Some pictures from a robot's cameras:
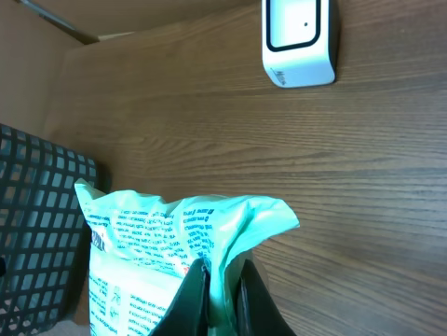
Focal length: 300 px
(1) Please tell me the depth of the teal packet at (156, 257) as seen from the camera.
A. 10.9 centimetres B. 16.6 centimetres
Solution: A
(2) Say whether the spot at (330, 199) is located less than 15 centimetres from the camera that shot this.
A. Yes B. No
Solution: B
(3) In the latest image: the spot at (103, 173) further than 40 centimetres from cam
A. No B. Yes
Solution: B
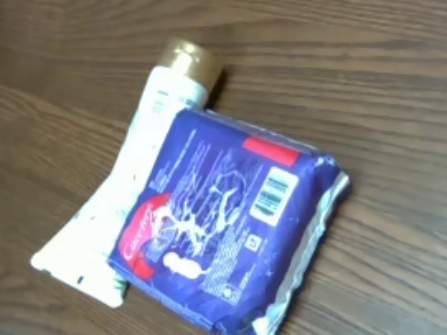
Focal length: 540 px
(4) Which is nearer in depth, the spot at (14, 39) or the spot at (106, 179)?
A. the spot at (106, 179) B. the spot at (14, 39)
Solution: A
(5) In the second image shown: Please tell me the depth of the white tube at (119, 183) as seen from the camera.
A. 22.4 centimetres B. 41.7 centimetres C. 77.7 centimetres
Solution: B
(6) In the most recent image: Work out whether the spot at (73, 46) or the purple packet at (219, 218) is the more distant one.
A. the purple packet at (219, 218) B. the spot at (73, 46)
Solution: B
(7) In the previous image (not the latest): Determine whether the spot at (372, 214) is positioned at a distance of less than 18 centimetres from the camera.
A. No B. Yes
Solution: A
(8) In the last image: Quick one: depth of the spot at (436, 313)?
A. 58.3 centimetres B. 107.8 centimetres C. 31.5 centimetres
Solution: C
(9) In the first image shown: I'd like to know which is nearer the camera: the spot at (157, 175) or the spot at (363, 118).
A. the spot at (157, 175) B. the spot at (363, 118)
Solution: B
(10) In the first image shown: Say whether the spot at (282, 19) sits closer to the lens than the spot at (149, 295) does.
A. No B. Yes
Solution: A
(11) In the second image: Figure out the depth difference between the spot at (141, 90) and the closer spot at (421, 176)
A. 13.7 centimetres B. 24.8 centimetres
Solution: A
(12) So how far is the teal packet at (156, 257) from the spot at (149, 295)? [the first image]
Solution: 1.8 centimetres.
